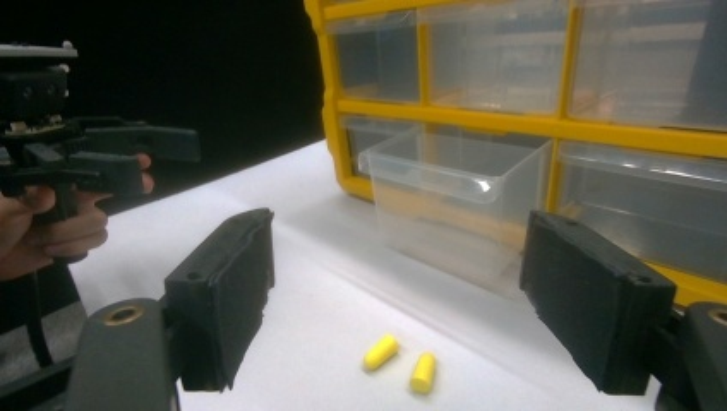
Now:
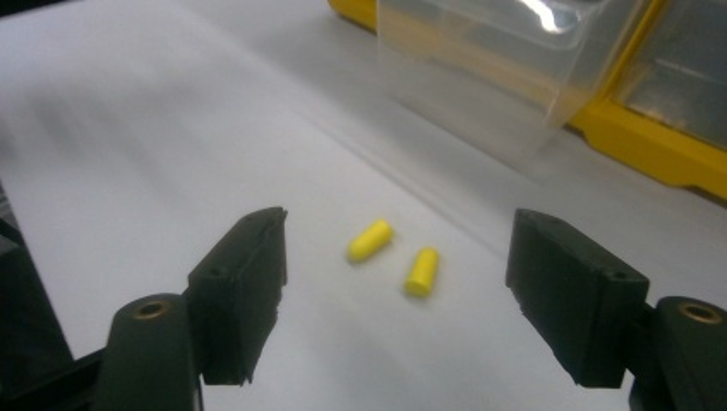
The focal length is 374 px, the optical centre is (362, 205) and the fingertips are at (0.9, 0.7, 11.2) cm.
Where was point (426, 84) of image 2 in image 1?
[415, 235]
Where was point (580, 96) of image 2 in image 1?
[520, 229]
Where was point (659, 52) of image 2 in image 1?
[582, 198]
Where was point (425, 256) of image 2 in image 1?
[424, 358]
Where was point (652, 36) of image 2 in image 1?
[569, 190]
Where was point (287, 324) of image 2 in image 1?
out of view
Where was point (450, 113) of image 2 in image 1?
[435, 254]
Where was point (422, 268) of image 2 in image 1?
[423, 367]
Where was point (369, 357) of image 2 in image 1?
out of view
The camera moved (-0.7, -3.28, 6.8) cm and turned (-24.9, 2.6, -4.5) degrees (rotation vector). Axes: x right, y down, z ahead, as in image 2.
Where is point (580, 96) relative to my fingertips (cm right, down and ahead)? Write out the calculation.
Same point in image 1: (520, 229)
Lens distortion: small
With the camera's turn undone = (520, 229) rotated by (24.9, -2.6, 4.5) degrees = (513, 74)
Parallax in x = 513 - 580 = -67 px
Pixels from centre = 513 - 362 = 151 px
Depth = (focal length * move right - pixels from centre * move ahead) / parallax = (374 * (-0.7) - 151 * 6.8) / (-67) = (-261.8 - 1026.8) / (-67) = -1288.6 / (-67) = 19.2 cm
Right of the camera = (x - centre x) * depth / focal length = (580 - 362) * 19.2 / 374 = 11.2 cm
Down from the camera = (y - centre y) * depth / focal length = (96 - 205) * 19.2 / 374 = -5.6 cm
From the fingertips = (right, down, depth) - fingertips = (11.2, -5.6, 19.2) - (0.9, 0.7, 11.2) = (10.3, -6.3, 8.0) cm
Is that point where the fingertips would close? no
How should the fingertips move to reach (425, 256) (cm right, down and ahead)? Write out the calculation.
Same point in image 1: (424, 358)
Lens distortion: small
With the camera's turn undone = (424, 358) rotated by (24.9, -2.6, 4.5) degrees = (397, 191)
Parallax in y = 191 - 256 = -65 px
Pixels from centre = 191 - 205 = -14 px
Depth = (focal length * move down - pixels from centre * move ahead) / parallax = (374 * (-3.28) - (-14) * 6.8) / (-65) = (-1226.72 - (-95.2)) / (-65) = -1131.52 / (-65) = 17.4 cm
Right of the camera = (x - centre x) * depth / focal length = (425 - 362) * 17.4 / 374 = 2.9 cm
Down from the camera = (y - centre y) * depth / focal length = (256 - 205) * 17.4 / 374 = 2.4 cm
From the fingertips = (right, down, depth) - fingertips = (2.9, 2.4, 17.4) - (0.9, 0.7, 11.2) = (2.0, 1.7, 6.2) cm
Is that point where the fingertips would close? no
